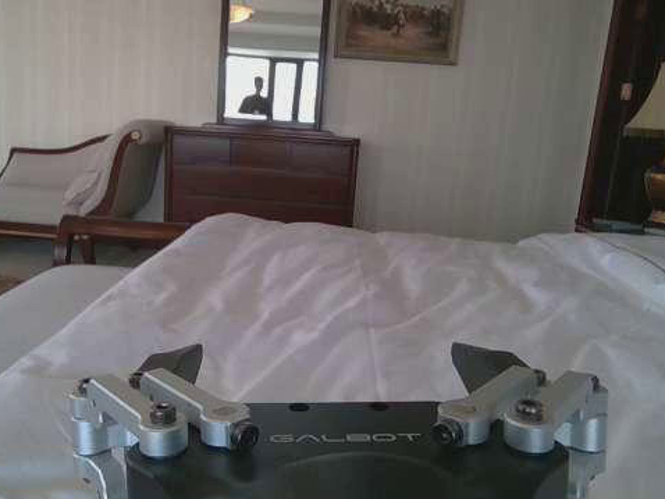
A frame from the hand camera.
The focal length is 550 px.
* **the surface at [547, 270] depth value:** 1.4 m.
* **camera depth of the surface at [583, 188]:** 3.7 m.
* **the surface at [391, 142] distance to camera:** 3.7 m.
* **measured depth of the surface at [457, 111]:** 3.6 m.
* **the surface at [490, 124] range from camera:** 3.7 m.
